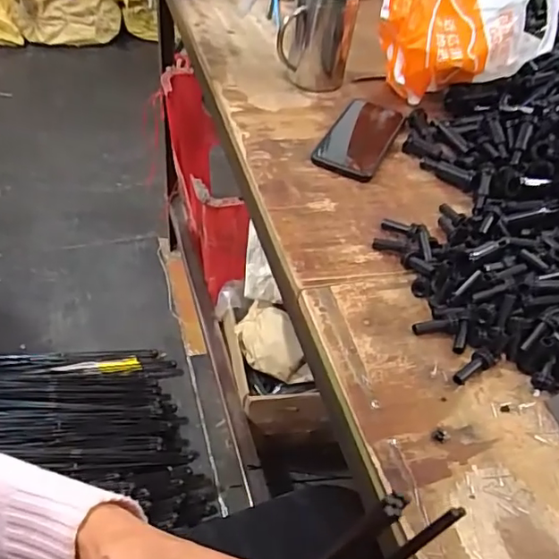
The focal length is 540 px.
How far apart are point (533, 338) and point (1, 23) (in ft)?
7.35

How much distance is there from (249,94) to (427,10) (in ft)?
0.76

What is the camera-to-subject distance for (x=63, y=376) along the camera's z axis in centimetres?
117.8

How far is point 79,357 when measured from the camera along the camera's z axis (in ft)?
4.10

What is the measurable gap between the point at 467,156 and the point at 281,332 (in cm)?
50.0

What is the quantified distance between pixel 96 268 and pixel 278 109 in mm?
922

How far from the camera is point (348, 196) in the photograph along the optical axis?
611 millimetres

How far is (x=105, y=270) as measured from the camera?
147.6 centimetres

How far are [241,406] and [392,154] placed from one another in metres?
0.59

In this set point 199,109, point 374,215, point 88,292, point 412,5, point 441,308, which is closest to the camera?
point 441,308

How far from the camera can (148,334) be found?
1407 mm

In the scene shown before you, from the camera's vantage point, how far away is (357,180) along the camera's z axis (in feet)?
2.07

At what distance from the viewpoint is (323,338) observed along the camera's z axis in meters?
0.47

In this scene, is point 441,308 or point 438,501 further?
point 441,308

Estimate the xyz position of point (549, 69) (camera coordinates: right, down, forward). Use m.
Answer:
(0.355, -0.269, 0.760)

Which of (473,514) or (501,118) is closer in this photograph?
(473,514)

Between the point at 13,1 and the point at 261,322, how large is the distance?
173.6 cm

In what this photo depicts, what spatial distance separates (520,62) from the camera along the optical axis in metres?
0.71

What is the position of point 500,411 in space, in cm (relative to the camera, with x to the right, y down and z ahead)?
(18.1, 11.1, 43.7)

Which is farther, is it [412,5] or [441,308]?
[412,5]

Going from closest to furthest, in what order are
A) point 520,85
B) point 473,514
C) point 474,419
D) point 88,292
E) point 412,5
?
point 473,514 < point 474,419 < point 412,5 < point 520,85 < point 88,292

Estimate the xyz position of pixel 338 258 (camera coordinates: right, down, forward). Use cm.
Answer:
(5.8, -1.7, 54.1)

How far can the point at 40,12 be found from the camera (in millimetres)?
2087
